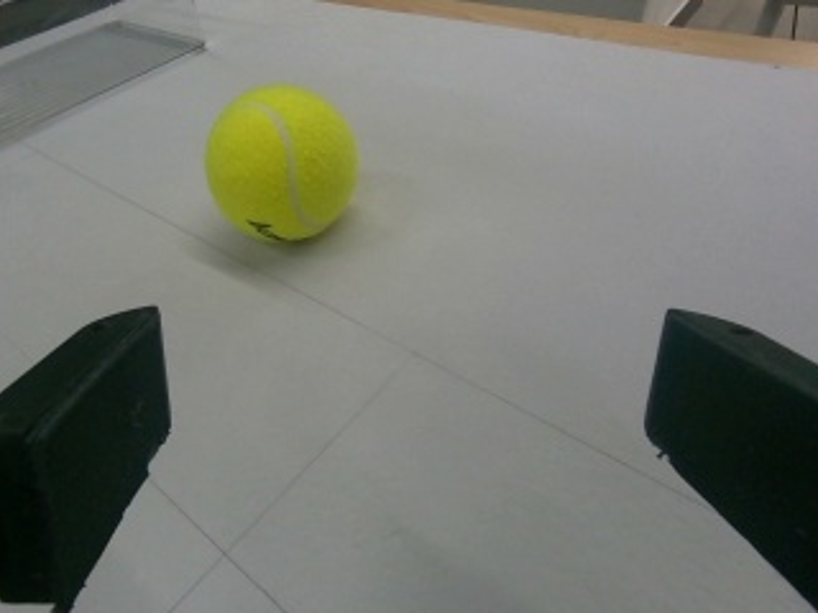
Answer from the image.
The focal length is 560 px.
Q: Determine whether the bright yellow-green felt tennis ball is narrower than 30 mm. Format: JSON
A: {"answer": false}
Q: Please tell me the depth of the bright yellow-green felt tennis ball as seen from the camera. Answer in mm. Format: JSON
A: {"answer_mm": 214}
